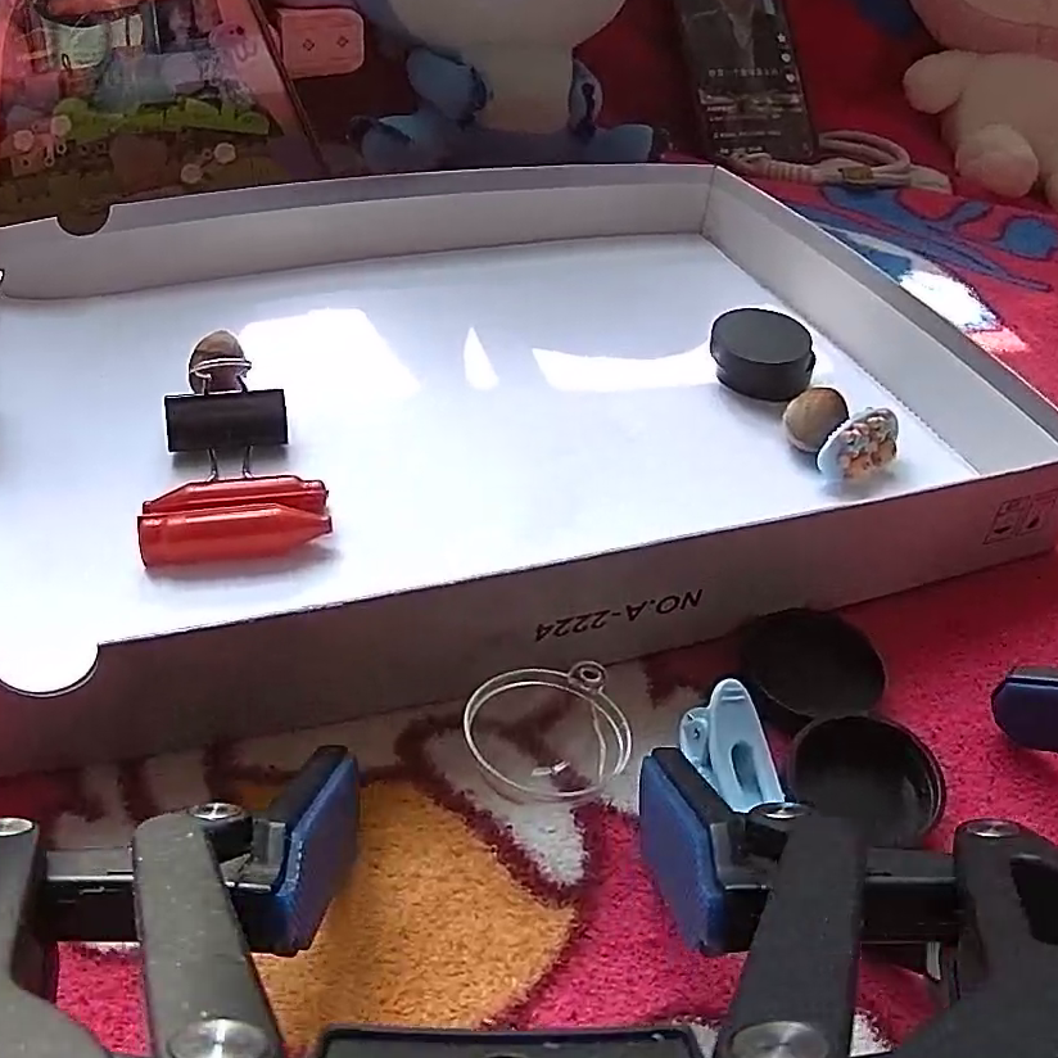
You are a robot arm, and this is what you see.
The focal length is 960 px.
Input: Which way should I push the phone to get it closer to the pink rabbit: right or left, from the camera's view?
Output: right
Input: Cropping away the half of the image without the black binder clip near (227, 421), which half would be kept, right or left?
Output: left
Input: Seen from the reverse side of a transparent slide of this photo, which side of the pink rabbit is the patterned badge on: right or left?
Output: right
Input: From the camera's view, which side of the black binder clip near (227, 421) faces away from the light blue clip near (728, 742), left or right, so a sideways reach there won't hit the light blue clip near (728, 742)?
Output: left
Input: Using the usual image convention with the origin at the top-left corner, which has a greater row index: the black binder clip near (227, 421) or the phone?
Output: the black binder clip
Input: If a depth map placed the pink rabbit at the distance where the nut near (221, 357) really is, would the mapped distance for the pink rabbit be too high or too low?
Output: too low
